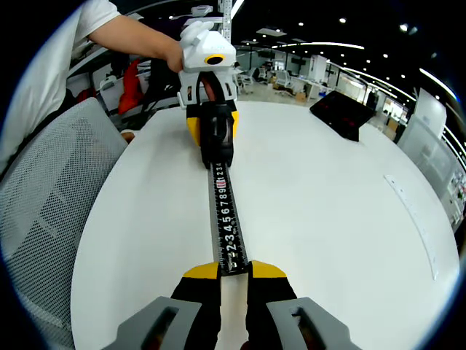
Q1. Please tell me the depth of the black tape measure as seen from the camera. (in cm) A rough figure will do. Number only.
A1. 12

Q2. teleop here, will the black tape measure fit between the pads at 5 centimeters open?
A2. Yes

